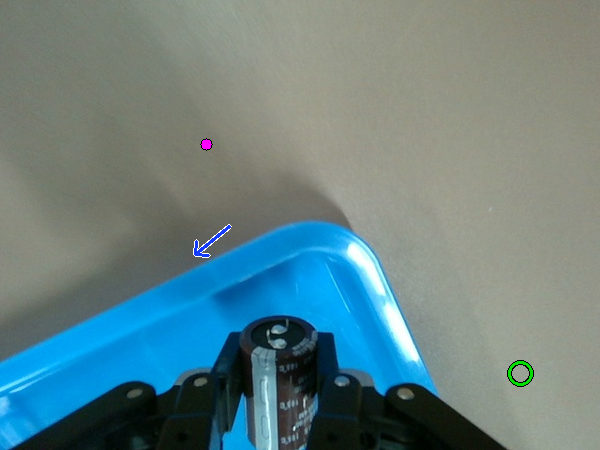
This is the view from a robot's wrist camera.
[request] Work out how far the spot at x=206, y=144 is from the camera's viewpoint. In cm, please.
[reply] 18.0 centimetres
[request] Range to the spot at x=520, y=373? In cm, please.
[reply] 23.2 centimetres
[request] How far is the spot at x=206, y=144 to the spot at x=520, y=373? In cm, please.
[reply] 23.7 centimetres
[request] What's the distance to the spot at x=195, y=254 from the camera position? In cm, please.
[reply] 19.3 centimetres
